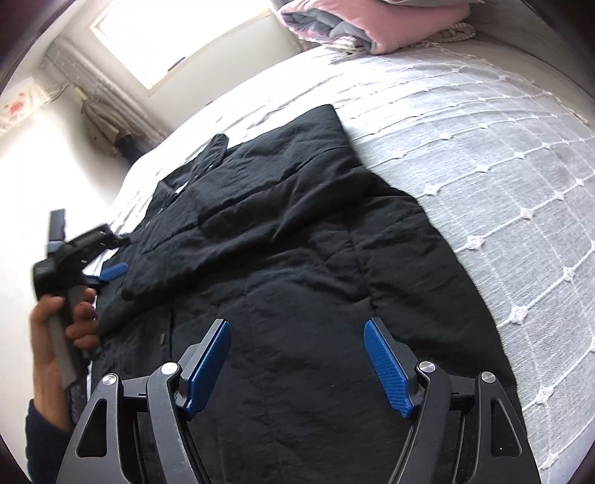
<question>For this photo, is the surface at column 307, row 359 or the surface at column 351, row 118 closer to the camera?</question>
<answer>the surface at column 307, row 359</answer>
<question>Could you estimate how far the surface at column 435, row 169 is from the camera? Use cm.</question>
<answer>20.7 centimeters</answer>
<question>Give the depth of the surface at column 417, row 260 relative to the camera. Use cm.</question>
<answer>14.8 centimeters</answer>
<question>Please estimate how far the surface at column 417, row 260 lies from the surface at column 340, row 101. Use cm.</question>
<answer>38.7 centimeters</answer>
